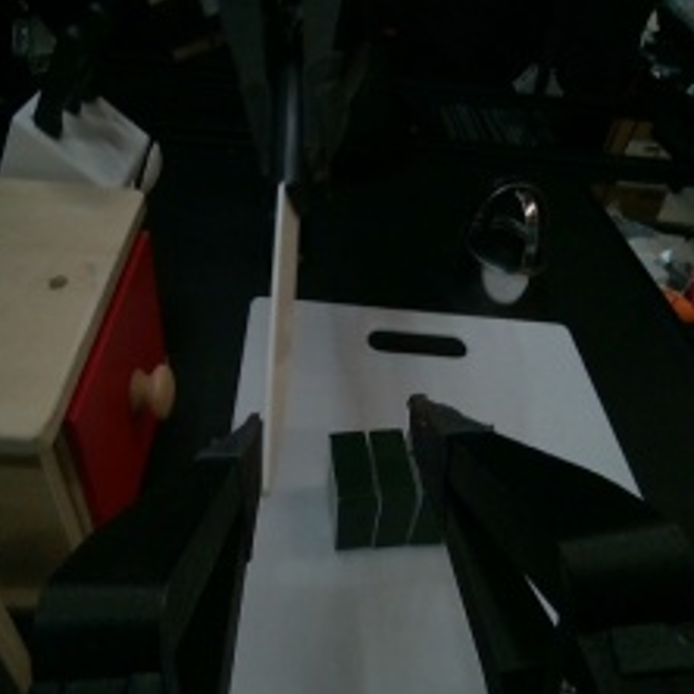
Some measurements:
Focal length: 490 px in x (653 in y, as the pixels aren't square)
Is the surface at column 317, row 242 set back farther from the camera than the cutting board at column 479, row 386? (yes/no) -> Yes.
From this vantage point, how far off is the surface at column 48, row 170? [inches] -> Depth: 10.8 inches.
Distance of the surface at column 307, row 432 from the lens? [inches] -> That's 12.8 inches.
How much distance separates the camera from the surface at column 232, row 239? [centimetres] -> Roughly 44.7 centimetres.
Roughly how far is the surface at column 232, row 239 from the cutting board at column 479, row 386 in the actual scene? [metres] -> approx 0.238 metres
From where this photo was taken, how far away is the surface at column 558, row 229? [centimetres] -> Maybe 51.9 centimetres.
